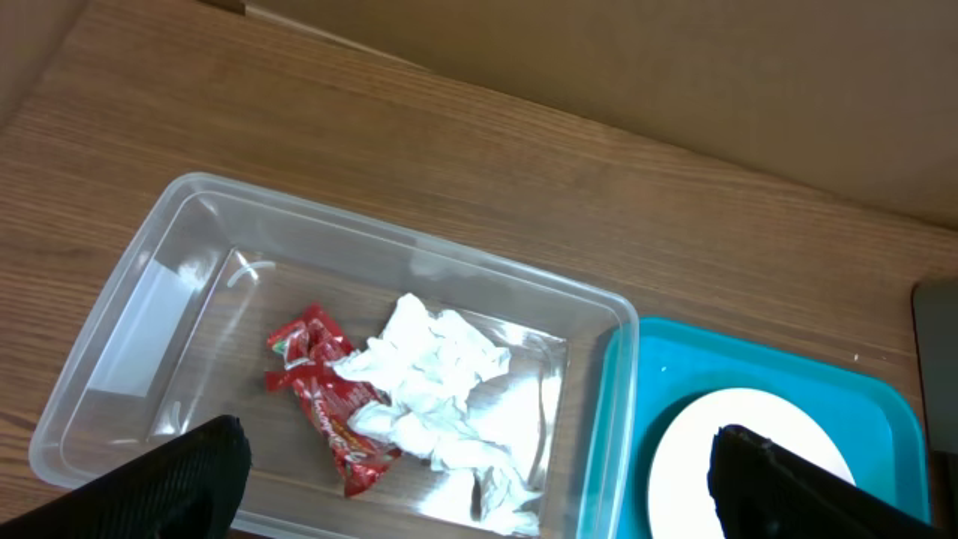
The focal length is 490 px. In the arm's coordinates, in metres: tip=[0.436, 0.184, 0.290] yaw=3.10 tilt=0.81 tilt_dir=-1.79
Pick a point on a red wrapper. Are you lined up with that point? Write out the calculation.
Red wrapper: at (324, 397)
Going straight down, the gripper lands at: (407, 442)
Error right in the image ~ -0.059 m
Error up in the image ~ 0.029 m
Image right, in the arm's axes = (cos(yaw), sin(yaw)) = (cos(3.10), sin(3.10)) = (-0.999, 0.042)
Image up, in the arm's axes = (-sin(yaw), cos(yaw)) = (-0.042, -0.999)
Move = error right * image right + error up * image up = -0.059 * (-0.999, 0.042) + 0.029 * (-0.042, -0.999) = (0.058, -0.031) m
New position = tip + move = (0.436, 0.184) + (0.058, -0.031) = (0.494, 0.153) m
Length of the move = sqrt(0.058**2 + (-0.031)**2) = 0.066 m
Lined up (within 0.02 m)? 0.066 >= 0.02, so no
